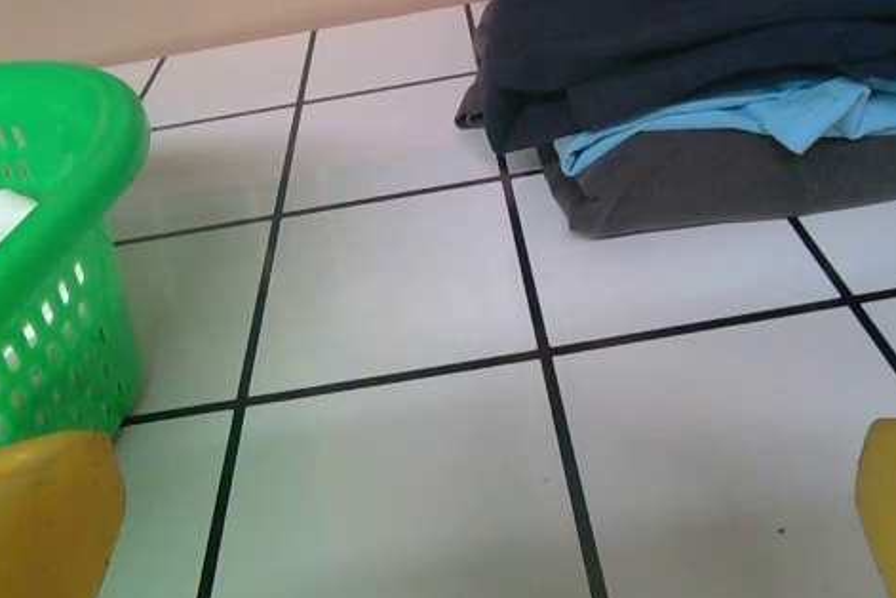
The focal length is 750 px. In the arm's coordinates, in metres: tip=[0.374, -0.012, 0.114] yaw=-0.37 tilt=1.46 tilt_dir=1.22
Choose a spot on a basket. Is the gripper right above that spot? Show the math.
Basket: at (21, 258)
Going straight down, the gripper lands: below the image
Gap right in the image ≈ -0.098 m
Gap up in the image ≈ 0.066 m
Image right, in the arm's axes = (cos(yaw), sin(yaw)) = (cos(-0.37), sin(-0.37)) = (0.932, -0.362)
Image up, in the arm's axes = (-sin(yaw), cos(yaw)) = (0.362, 0.932)
Move = gap right × image right + gap up × image up = -0.098 × (0.932, -0.362) + 0.066 × (0.362, 0.932) = (-0.067, 0.097) m
Goal = tip + move = (0.374, -0.012) + (-0.067, 0.097) = (0.307, 0.085) m
Distance to move = √((-0.067)² + 0.097²) = 0.118 m
Lined up (within 0.02 m)? 0.118 ≥ 0.02, so no
